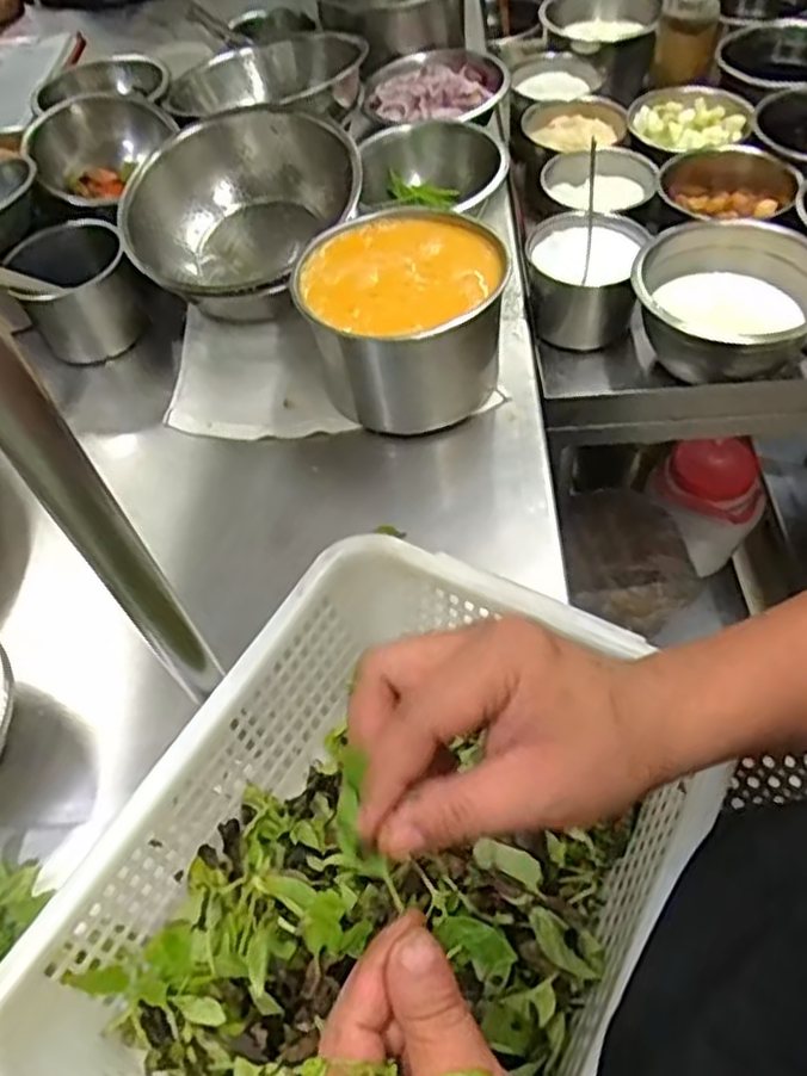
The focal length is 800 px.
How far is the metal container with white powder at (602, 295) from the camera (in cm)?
79.6
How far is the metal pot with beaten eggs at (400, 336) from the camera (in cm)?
69.4
